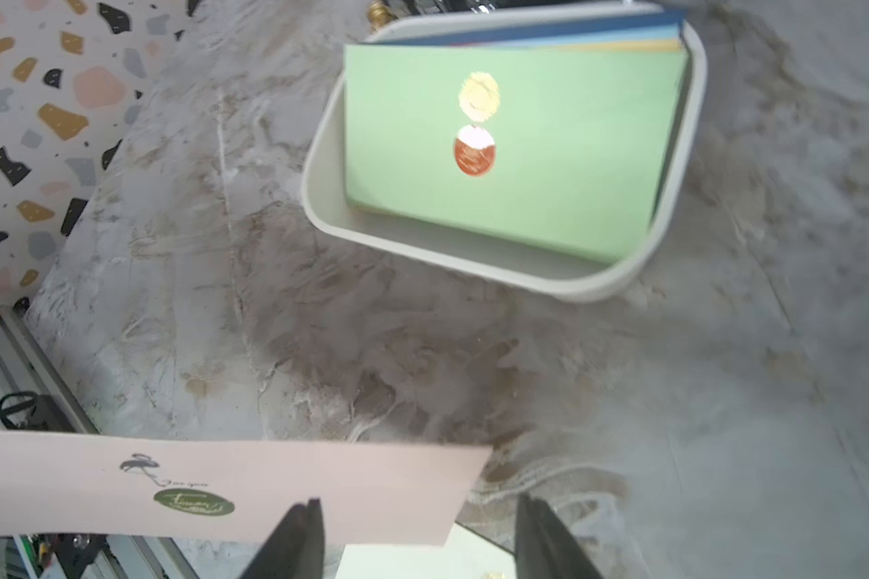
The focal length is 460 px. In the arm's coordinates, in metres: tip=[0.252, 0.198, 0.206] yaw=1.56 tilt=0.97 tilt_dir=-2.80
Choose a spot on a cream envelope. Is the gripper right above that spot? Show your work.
Cream envelope: at (39, 482)
Spot straight below the gripper: (575, 498)
Gap right in the image ≈ -0.149 m
Gap up in the image ≈ 0.006 m
Image right, in the arm's axes = (cos(yaw), sin(yaw)) = (cos(1.56), sin(1.56)) = (0.011, 1.000)
Image up, in the arm's axes = (-sin(yaw), cos(yaw)) = (-1.000, 0.011)
Move = gap right * image right + gap up * image up = -0.149 * (0.011, 1.000) + 0.006 * (-1.000, 0.011) = (-0.008, -0.149) m
Target = tip + move = (0.252, 0.198) + (-0.008, -0.149) = (0.244, 0.049) m
Distance to move = sqrt((-0.008)^2 + (-0.149)^2) = 0.149 m
Lined up (within 0.02 m)? 0.149 >= 0.02, so no
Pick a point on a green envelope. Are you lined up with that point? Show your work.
Green envelope: at (503, 142)
Spot straight below the gripper: (575, 498)
Gap right in the image ≈ -0.010 m
Gap up in the image ≈ 0.189 m
Image right, in the arm's axes = (cos(yaw), sin(yaw)) = (cos(1.56), sin(1.56)) = (0.011, 1.000)
Image up, in the arm's axes = (-sin(yaw), cos(yaw)) = (-1.000, 0.011)
Move = gap right * image right + gap up * image up = -0.010 * (0.011, 1.000) + 0.189 * (-1.000, 0.011) = (-0.189, -0.008) m
Target = tip + move = (0.252, 0.198) + (-0.189, -0.008) = (0.063, 0.190) m
Distance to move = sqrt((-0.189)^2 + (-0.008)^2) = 0.189 m
Lined up (within 0.02 m)? 0.189 >= 0.02, so no
